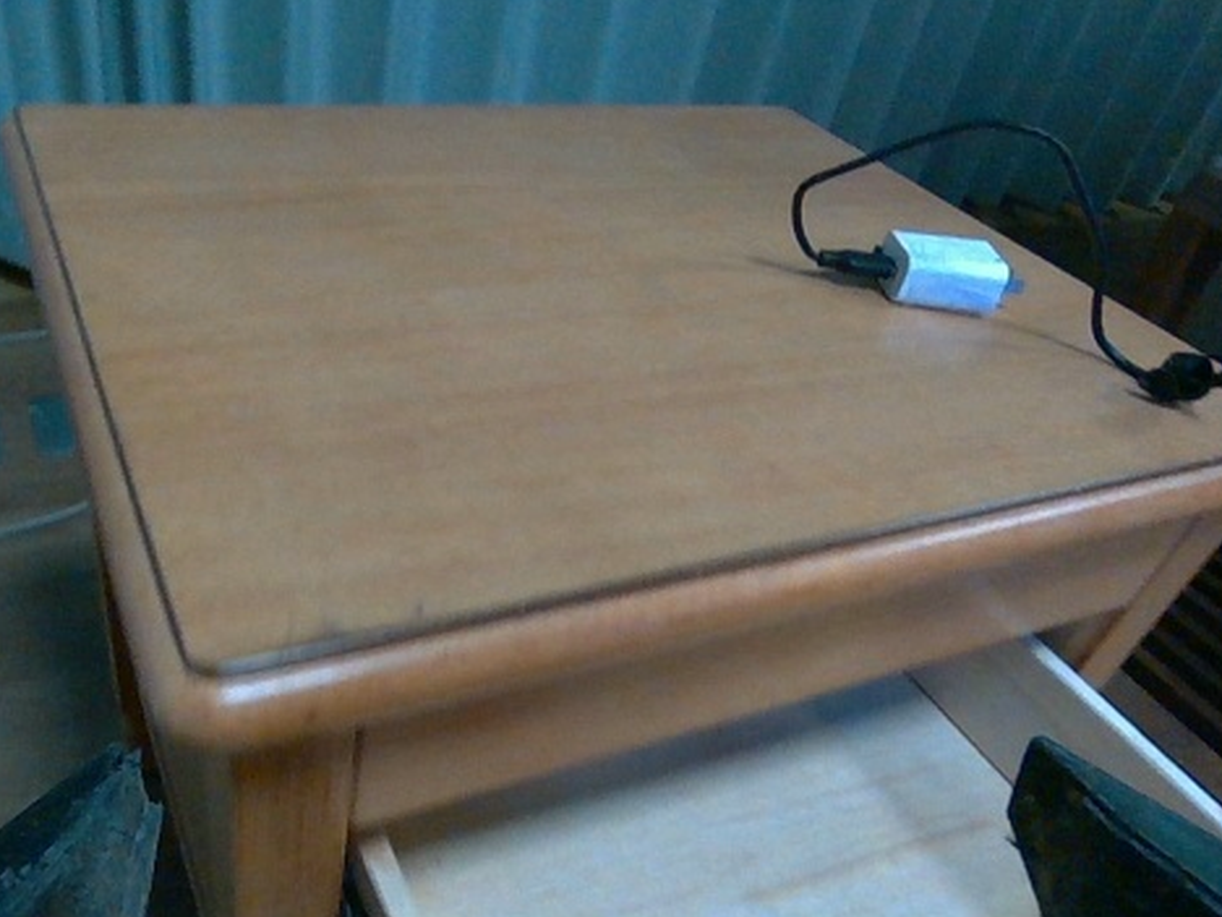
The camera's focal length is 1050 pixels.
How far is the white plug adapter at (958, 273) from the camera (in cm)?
49.0
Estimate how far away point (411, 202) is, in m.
0.518
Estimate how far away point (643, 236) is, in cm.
52.0
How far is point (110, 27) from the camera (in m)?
1.268
